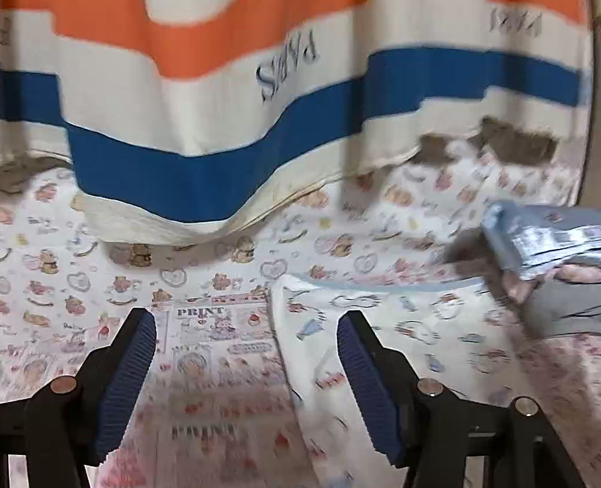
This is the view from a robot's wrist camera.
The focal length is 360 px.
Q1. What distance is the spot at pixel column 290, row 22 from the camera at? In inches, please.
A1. 11.2

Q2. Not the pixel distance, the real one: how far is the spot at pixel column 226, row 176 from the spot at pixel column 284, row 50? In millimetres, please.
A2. 129

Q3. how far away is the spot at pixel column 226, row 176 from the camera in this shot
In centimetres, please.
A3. 31.5

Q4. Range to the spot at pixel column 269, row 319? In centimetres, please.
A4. 39.3

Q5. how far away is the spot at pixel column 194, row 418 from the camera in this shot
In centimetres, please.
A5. 26.1

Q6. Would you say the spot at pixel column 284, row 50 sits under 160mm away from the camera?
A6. no

